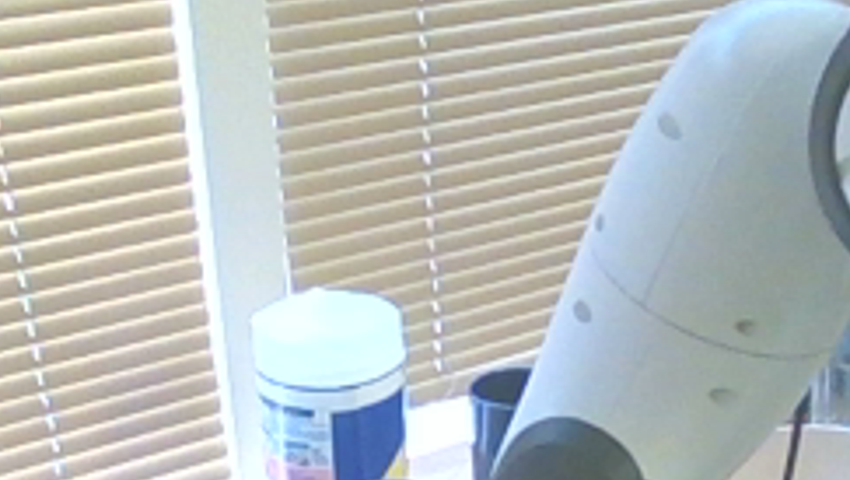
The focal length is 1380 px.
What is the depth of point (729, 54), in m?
0.485
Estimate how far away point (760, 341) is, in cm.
51.3
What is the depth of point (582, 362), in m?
0.543
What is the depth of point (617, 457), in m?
0.531
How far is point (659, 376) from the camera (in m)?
0.529
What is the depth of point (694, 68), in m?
0.498
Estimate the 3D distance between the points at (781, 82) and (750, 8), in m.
0.039
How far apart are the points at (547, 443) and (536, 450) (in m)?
0.005
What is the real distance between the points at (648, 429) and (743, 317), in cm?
5.7
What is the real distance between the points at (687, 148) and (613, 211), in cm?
4.4
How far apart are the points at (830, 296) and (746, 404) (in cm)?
5.4
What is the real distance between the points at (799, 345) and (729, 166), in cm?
7.8
